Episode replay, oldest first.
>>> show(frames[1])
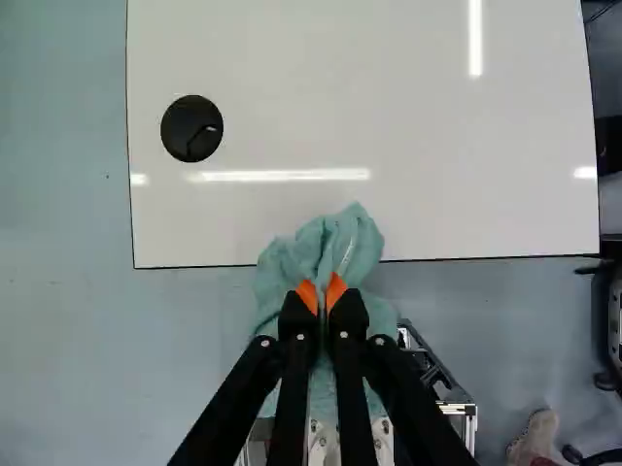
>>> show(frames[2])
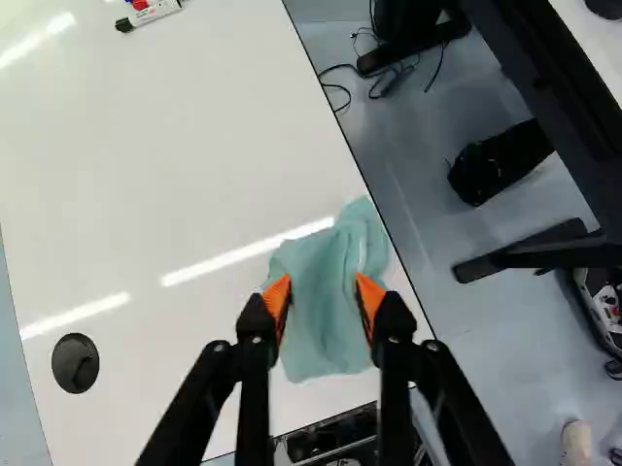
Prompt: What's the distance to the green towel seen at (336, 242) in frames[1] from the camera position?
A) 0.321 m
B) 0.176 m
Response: B

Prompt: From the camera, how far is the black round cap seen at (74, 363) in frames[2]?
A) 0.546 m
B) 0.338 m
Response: B

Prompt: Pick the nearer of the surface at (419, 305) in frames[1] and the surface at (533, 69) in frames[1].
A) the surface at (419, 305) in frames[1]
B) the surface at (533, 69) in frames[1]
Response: B

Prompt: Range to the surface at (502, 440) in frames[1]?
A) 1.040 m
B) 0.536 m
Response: A

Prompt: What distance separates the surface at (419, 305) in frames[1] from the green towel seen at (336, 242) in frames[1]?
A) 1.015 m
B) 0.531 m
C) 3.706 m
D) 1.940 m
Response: A

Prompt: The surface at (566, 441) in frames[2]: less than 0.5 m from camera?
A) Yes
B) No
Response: B

